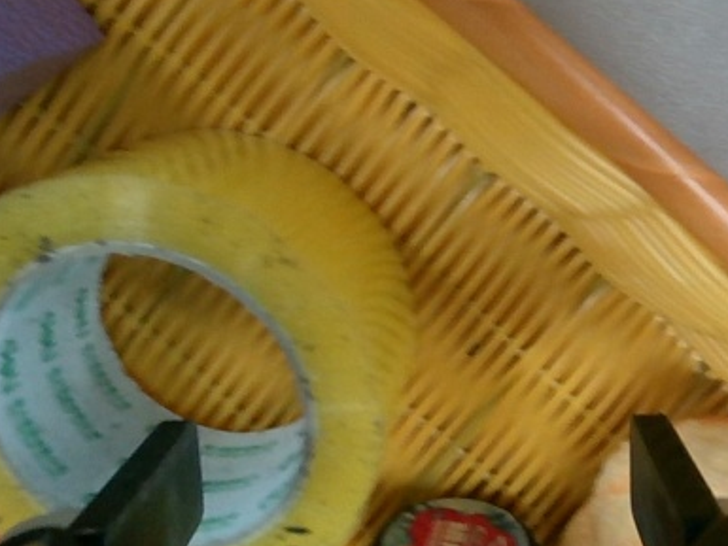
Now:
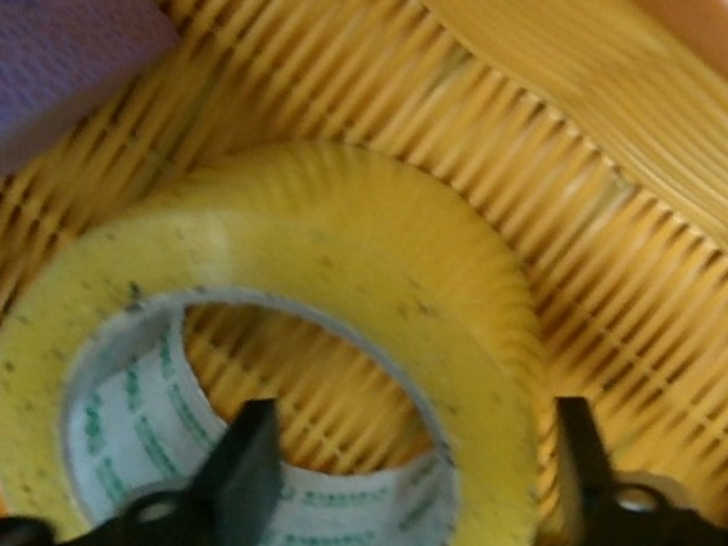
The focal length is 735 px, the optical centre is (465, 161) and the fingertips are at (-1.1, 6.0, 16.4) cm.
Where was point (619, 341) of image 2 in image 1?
[480, 312]
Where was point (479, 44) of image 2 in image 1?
[355, 50]
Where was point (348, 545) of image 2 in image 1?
[235, 485]
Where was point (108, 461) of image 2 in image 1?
[20, 402]
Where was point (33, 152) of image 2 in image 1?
out of view
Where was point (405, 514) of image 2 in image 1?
[284, 458]
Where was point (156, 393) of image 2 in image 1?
[69, 350]
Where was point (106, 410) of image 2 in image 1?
[21, 356]
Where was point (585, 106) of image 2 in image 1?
[437, 103]
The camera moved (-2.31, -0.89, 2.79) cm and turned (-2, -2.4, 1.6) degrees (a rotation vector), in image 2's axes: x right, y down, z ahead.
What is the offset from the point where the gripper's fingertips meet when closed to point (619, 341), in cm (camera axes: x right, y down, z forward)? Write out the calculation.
Match in image 1: (480, 312)
Lens distortion: small
Without the rotation = (480, 312) rotated by (2, 2.4, -1.6) degrees = (514, 285)
Disparity in x = 514 - 619 = -105 px
Pixels from centre = 514 - 465 = 49 px
Depth = (focal length × move right - pixels from centre × move ahead) / disparity = (735 × (-2.31) - 49 × 2.79) / (-105) = (-1697.85 - 136.71) / (-105) = -1834.56 / (-105) = 17.5 cm
Right of the camera = (x - centre x) × depth / focal length = (619 - 465) × 17.5 / 735 = 3.7 cm
Down from the camera = (y - centre y) × depth / focal length = (341 - 161) × 17.5 / 735 = 4.3 cm
Offset = (right, down, depth) - fingertips = (3.7, 4.3, 17.5) - (-1.1, 6.0, 16.4) = (4.8, -1.7, 1.1) cm
If I closed now, would that point be between the fingertips? maybe
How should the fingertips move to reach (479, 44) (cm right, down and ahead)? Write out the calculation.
Match in image 1: (355, 50)
Lens distortion: small
Without the rotation = (355, 50) rotated by (2, 2.4, -1.6) degrees = (382, 27)
Disparity in x = 382 - 479 = -97 px
Pixels from centre = 382 - 465 = -83 px
Depth = (focal length × move right - pixels from centre × move ahead) / disparity = (735 × (-2.31) - (-83) × 2.79) / (-97) = (-1697.85 - (-231.57)) / (-97) = -1466.28 / (-97) = 15.1 cm
Right of the camera = (x - centre x) × depth / focal length = (479 - 465) × 15.1 / 735 = 0.3 cm
Down from the camera = (y - centre y) × depth / focal length = (44 - 161) × 15.1 / 735 = -2.4 cm
Offset = (right, down, depth) - fingertips = (0.3, -2.4, 15.1) - (-1.1, 6.0, 16.4) = (1.4, -8.4, -1.3) cm
If I closed now, would that point be between the fingertips? no
